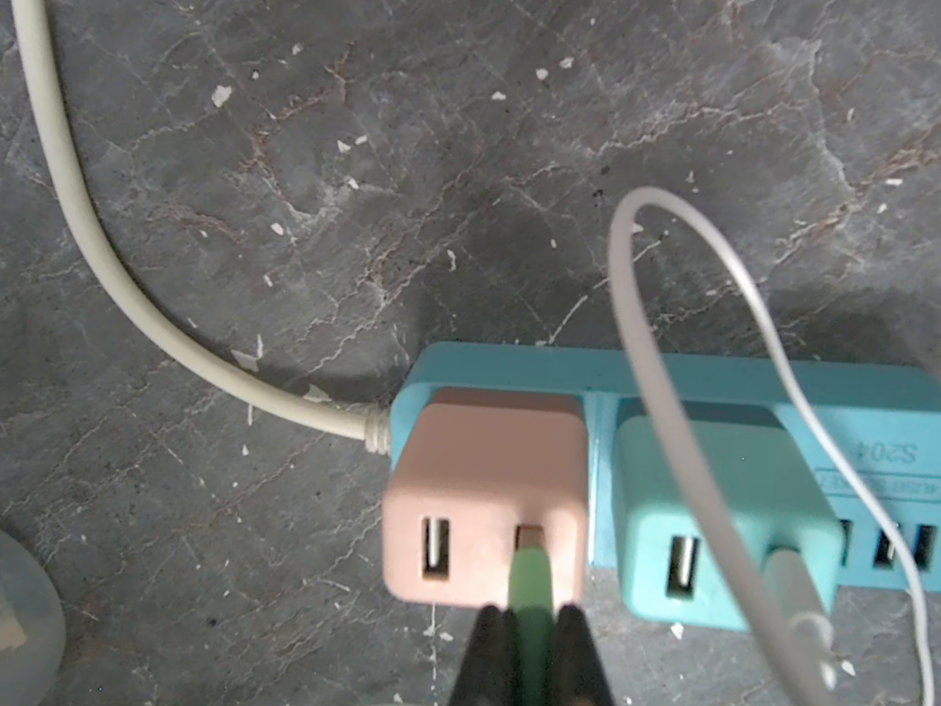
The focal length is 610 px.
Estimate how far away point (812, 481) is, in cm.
12.3
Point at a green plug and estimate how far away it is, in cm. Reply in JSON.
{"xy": [533, 574], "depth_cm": 9.8}
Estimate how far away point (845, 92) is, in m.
0.166
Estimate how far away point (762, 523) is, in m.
0.113
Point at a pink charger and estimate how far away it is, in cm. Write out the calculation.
Pixel: (484, 478)
Endpoints: (384, 497), (586, 502)
Span in pixels = √((586 − 384)² + (502 − 497)²) = 202 px
Real span ≈ 4.1 cm
Distance = focal length × real span / span in pixels = 610 × 4.1 / 202 = 12.4 cm
